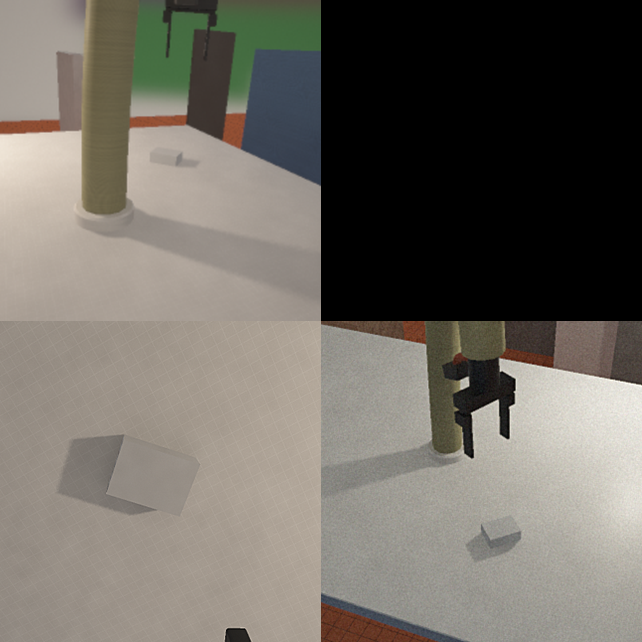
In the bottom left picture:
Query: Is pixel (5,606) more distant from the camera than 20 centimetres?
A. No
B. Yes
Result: B
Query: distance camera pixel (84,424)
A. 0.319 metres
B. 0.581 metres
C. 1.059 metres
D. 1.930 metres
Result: A
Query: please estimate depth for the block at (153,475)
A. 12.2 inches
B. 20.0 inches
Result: A
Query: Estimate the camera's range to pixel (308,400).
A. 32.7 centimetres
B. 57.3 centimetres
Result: A
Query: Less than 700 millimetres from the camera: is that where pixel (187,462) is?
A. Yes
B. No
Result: A
